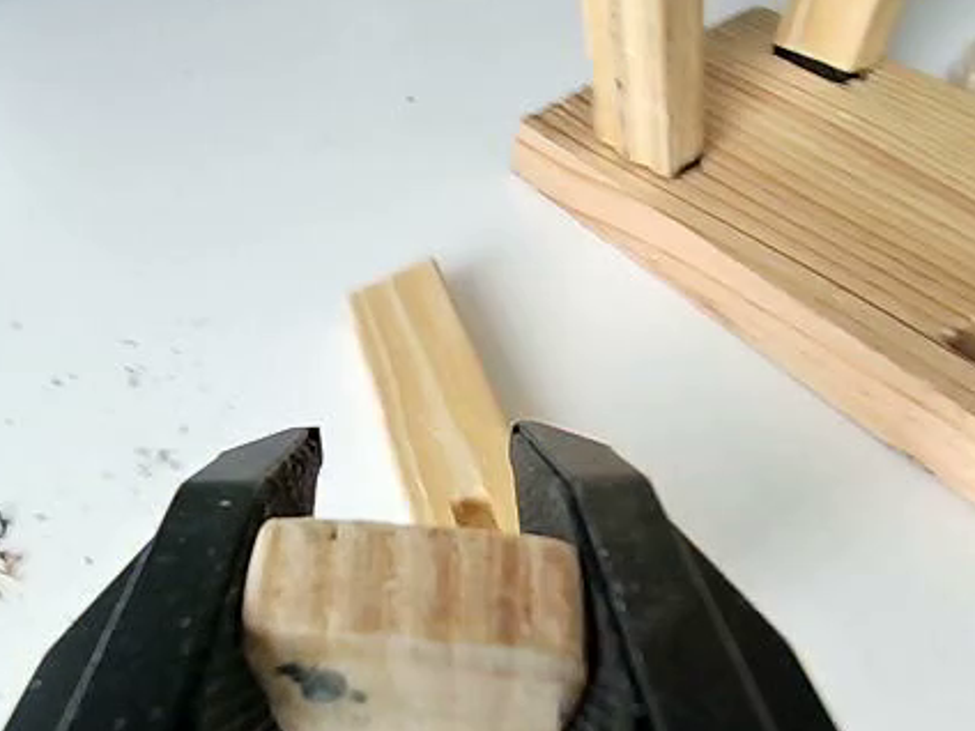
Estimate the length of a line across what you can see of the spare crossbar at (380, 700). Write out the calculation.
Real span ≈ 3.1 cm
Edge pixels: (270, 704), (578, 694)
Apparent span = √((578 − 270)² + (704 − 694)²) = 308 px
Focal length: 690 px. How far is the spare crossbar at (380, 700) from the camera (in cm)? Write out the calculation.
Depth = focal length × real span ÷ apparent span = 690 × 3.1 ÷ 308 = 6.9 cm
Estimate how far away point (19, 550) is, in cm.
21.3
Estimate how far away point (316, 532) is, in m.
0.068
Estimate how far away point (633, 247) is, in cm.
24.9
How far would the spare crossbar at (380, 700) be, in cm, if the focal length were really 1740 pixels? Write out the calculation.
Depth = focal length × real span ÷ apparent span = 1740 × 3.1 ÷ 308 = 17.5 cm
